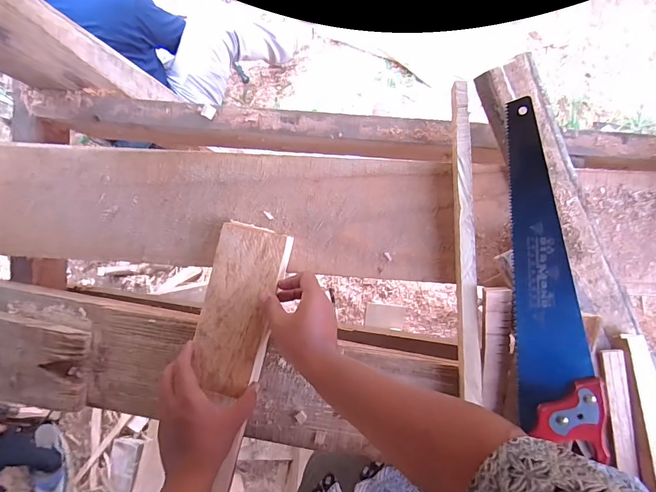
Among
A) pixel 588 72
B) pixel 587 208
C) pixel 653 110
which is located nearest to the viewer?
pixel 587 208

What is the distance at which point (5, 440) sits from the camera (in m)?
1.314

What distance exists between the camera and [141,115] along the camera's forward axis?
1.993ft

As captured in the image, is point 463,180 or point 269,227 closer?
point 463,180

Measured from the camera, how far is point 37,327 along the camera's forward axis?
59.1 centimetres

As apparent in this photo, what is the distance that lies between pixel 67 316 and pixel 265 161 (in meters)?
0.376

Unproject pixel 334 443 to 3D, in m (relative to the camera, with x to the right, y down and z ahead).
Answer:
(0.012, 0.285, 0.534)

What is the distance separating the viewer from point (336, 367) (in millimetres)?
378

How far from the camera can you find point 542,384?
1.336 ft

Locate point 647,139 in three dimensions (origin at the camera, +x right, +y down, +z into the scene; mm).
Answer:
(470, -157, 495)

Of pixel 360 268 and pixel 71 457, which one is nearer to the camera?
pixel 360 268

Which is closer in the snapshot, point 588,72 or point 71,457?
point 71,457

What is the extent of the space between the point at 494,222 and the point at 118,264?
1.400 m

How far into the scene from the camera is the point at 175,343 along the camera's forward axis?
1.896ft

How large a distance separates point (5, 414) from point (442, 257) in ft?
5.320

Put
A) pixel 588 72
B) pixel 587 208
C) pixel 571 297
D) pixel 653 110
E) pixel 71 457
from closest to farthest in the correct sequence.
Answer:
pixel 571 297 < pixel 587 208 < pixel 71 457 < pixel 653 110 < pixel 588 72

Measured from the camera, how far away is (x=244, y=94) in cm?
183.3

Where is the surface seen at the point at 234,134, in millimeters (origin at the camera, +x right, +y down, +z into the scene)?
(-142, -174, 593)

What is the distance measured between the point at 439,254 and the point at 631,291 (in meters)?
0.265

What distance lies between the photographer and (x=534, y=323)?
41.1 cm

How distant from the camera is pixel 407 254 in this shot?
509 mm

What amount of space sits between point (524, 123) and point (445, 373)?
343 millimetres

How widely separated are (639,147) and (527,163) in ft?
0.764
